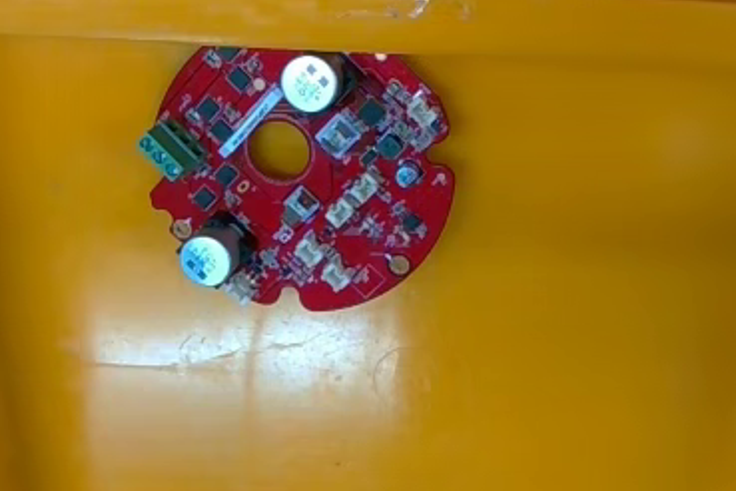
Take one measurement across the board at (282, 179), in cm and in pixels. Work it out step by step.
Physical size ≈ 8.5 cm
Endpoints: (160, 174), (453, 188)
Size in pixels = √((453 − 160)² + (188 − 174)²) = 293 px
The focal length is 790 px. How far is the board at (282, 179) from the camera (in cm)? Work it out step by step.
Distance = focal length × physical size / size in pixels = 790 × 8.5 / 293 = 22.9 cm
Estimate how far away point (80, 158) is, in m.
0.24
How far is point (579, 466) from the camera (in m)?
0.29
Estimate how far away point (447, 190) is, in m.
0.23
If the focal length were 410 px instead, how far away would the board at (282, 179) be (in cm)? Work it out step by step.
Distance = focal length × physical size / size in pixels = 410 × 8.5 / 293 = 11.9 cm
